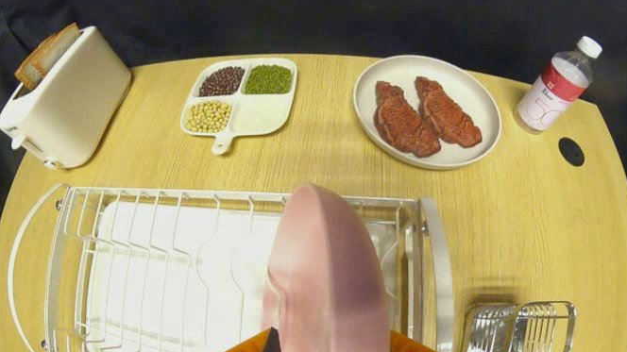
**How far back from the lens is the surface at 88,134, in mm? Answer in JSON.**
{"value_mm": 356}

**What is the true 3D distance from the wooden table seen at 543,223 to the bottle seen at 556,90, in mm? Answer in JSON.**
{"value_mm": 191}

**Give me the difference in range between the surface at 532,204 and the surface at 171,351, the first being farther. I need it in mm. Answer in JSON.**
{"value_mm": 65}

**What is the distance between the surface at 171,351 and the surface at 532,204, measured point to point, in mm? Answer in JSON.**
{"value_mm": 457}

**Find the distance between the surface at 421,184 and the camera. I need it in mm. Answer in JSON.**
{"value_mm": 333}

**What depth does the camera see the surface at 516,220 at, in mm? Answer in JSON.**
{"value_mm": 303}

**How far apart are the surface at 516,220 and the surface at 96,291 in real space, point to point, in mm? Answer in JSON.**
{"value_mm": 509}

